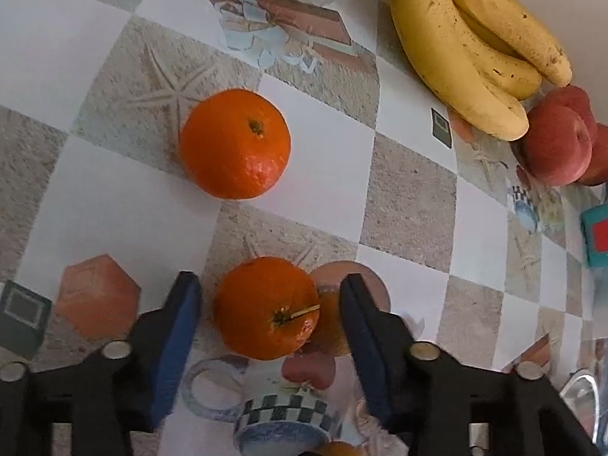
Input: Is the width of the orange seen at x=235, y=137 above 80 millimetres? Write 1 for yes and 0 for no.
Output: 0
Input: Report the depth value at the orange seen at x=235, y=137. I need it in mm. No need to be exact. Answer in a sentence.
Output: In camera coordinates, the orange seen at x=235, y=137 has a depth of 118 millimetres.
